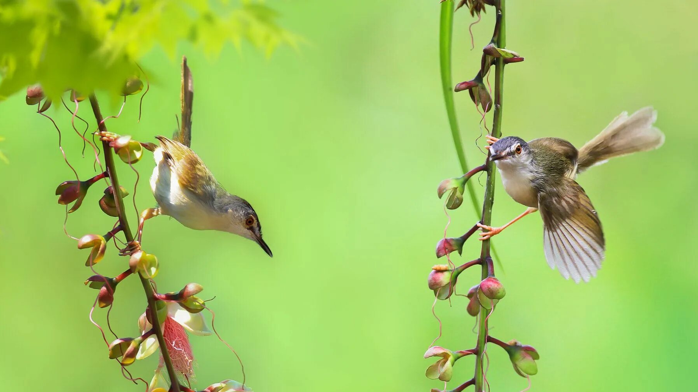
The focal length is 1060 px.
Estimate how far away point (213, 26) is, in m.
0.366
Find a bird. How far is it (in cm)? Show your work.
Position in the image: (562, 191)
Edge pixels: (486, 239), (647, 107)
Apparent size = √((647 - 486)² + (239 - 107)²) = 208 px
Real size ≈ 9.3 cm
Depth = focal length · real size / apparent size = 1060 · 9.3 / 208 = 47.4 cm
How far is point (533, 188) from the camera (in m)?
0.474
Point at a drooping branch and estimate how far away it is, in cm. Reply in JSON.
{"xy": [144, 281], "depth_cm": 42.2}
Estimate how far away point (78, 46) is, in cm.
35.5
